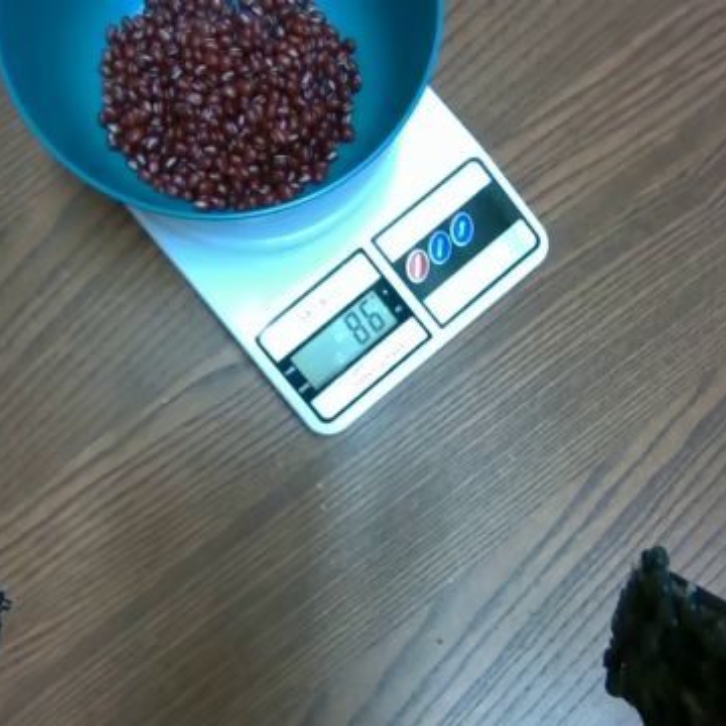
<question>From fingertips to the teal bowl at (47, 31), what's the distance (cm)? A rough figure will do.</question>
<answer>26cm.</answer>
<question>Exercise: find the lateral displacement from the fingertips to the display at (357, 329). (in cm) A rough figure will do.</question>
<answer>Right 2cm.</answer>
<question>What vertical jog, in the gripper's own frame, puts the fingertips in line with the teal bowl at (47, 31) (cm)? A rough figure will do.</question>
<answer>Up 8cm.</answer>
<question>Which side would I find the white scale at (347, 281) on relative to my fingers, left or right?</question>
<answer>Right.</answer>
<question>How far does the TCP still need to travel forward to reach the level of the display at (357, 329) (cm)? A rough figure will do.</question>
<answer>22cm.</answer>
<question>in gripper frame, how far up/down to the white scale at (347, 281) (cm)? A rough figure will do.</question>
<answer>Down 3cm.</answer>
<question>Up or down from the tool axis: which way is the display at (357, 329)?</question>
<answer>Down.</answer>
